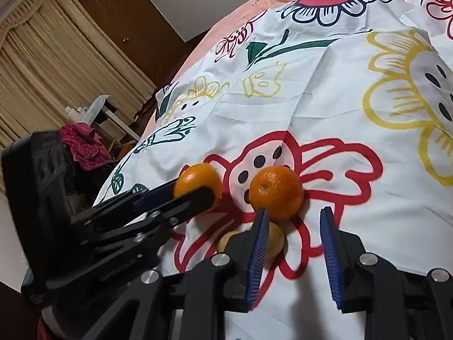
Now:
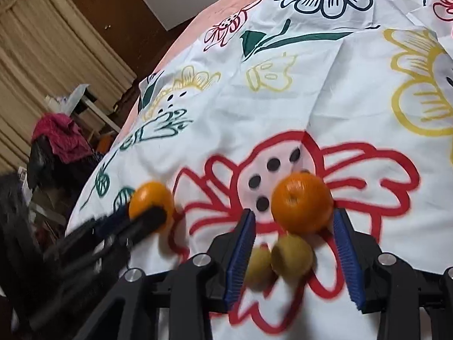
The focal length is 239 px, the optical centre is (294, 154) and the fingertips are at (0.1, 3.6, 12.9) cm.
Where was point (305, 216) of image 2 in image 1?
[275, 204]
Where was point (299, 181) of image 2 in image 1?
[271, 173]
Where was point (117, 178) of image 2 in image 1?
[130, 177]
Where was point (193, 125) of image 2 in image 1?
[196, 130]
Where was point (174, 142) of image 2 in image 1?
[180, 145]
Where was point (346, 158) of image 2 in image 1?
[319, 153]
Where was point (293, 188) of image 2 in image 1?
[265, 179]
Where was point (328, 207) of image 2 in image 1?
[297, 196]
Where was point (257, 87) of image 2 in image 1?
[251, 94]
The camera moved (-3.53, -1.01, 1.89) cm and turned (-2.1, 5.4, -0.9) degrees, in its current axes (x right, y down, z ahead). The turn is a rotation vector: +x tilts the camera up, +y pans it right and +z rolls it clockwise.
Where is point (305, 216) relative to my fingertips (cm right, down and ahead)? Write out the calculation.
Match in image 1: (275, 204)
Lens distortion: small
Without the rotation = (275, 204) rotated by (2.1, -5.4, 0.9) degrees = (252, 195)
Shift in x = 252 - 305 = -53 px
Pixels from centre = 252 - 294 = -42 px
Depth = (focal length · move right - pixels from centre · move ahead) / shift = (239 · (-3.53) - (-42) · 1.89) / (-53) = (-843.67 - (-79.38)) / (-53) = -764.29 / (-53) = 14.4 cm
Right of the camera = (x - centre x) · depth / focal length = (305 - 294) · 14.4 / 239 = 0.7 cm
Down from the camera = (y - centre y) · depth / focal length = (216 - 154) · 14.4 / 239 = 3.7 cm
Offset = (right, down, depth) - fingertips = (0.7, 3.7, 14.4) - (0.1, 3.6, 12.9) = (0.6, 0.1, 1.5) cm
Would closing now pinch that exact spot? maybe
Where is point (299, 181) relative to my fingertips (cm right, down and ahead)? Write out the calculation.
Match in image 1: (271, 173)
Lens distortion: small
Without the rotation = (271, 173) rotated by (2.1, -5.4, 0.9) degrees = (248, 164)
Shift in x = 248 - 299 = -51 px
Pixels from centre = 248 - 294 = -46 px
Depth = (focal length · move right - pixels from centre · move ahead) / shift = (239 · (-3.53) - (-46) · 1.89) / (-51) = (-843.67 - (-86.94)) / (-51) = -756.73 / (-51) = 14.8 cm
Right of the camera = (x - centre x) · depth / focal length = (299 - 294) · 14.8 / 239 = 0.3 cm
Down from the camera = (y - centre y) · depth / focal length = (181 - 154) · 14.8 / 239 = 1.7 cm
Offset = (right, down, depth) - fingertips = (0.3, 1.7, 14.8) - (0.1, 3.6, 12.9) = (0.2, -1.9, 1.9) cm
Would closing now pinch that exact spot? no
